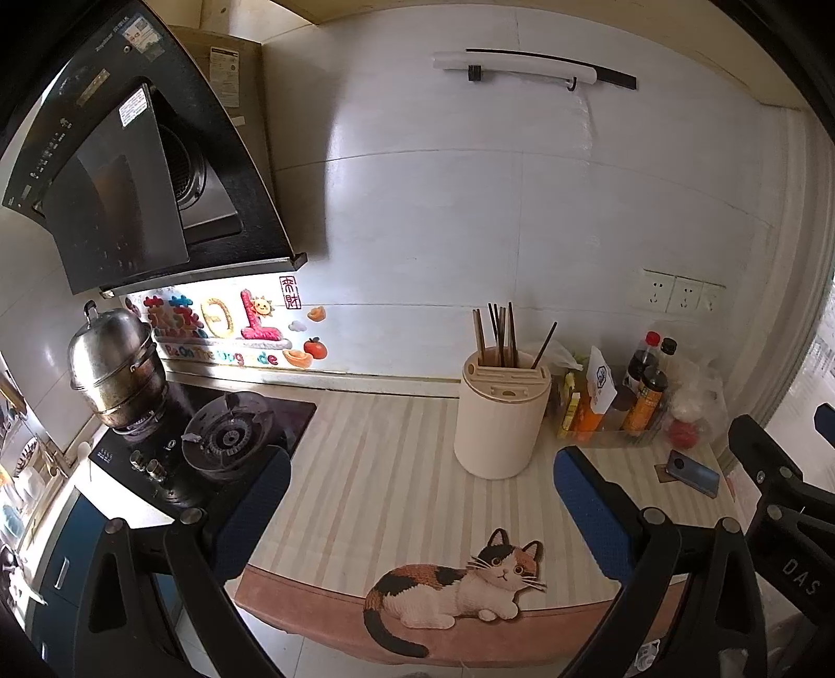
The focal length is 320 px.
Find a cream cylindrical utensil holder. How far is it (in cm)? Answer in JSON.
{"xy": [502, 403], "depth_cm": 44.3}
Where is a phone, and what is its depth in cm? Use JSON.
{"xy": [685, 469], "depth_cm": 49.3}
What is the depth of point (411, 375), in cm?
68.2
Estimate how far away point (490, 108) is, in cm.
38.2
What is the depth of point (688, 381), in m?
0.520
